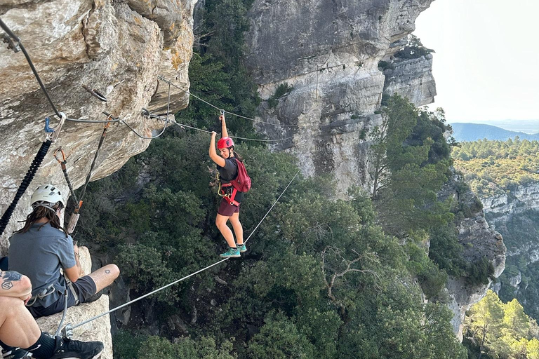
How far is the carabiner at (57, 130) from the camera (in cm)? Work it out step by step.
Opposite edges: (59, 112), (46, 141)
Actual span ≈ 31.4 cm
Span in pixels = √((59 - 46)² + (141 - 112)²) = 32 px
Focal length ≈ 370 px
Depth = focal length · actual span / span in pixels = 370 · 31.4 / 32 = 363.1 cm
